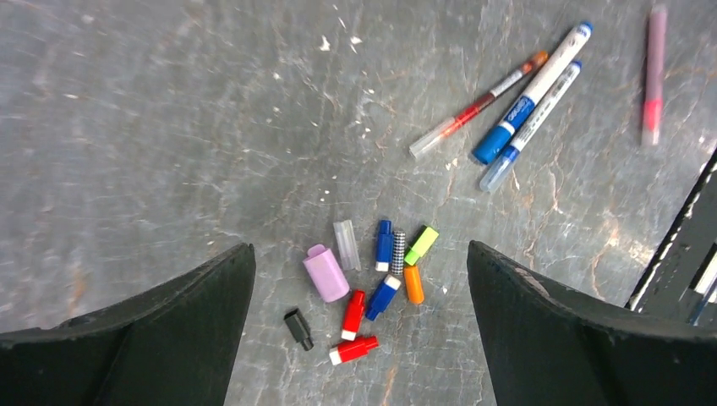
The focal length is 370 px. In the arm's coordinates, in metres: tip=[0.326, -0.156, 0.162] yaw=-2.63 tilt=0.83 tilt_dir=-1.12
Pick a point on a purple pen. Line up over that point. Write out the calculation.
Purple pen: pixel (322, 266)
Where the gripper would land: (350, 217)
Offset right in the image ≈ -0.023 m
Offset up in the image ≈ -0.037 m
Image right, in the arm's axes = (cos(yaw), sin(yaw)) = (cos(-2.63), sin(-2.63)) = (-0.872, -0.490)
Image up, in the arm's axes = (-sin(yaw), cos(yaw)) = (0.490, -0.872)
Move = offset right × image right + offset up × image up = -0.023 × (-0.872, -0.490) + (-0.037) × (0.490, -0.872) = (0.002, 0.044) m
Target = tip + move = (0.326, -0.156) + (0.002, 0.044) = (0.328, -0.112) m
Length of the move = √(0.002² + 0.044²) = 0.044 m
Lined up before moving (within 0.02 m)? 0.044 ≥ 0.02, so no
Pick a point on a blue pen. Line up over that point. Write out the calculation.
Blue pen: pixel (486, 151)
Where the gripper would land: (350, 217)
Offset right in the image ≈ 0.111 m
Offset up in the image ≈ 0.052 m
Image right, in the arm's axes = (cos(yaw), sin(yaw)) = (cos(-2.63), sin(-2.63)) = (-0.872, -0.490)
Image up, in the arm's axes = (-sin(yaw), cos(yaw)) = (0.490, -0.872)
Move = offset right × image right + offset up × image up = 0.111 × (-0.872, -0.490) + 0.052 × (0.490, -0.872) = (-0.071, -0.100) m
Target = tip + move = (0.326, -0.156) + (-0.071, -0.100) = (0.255, -0.256) m
Length of the move = √((-0.071)² + (-0.100)²) = 0.123 m
Lined up before moving (within 0.02 m)? 0.123 ≥ 0.02, so no
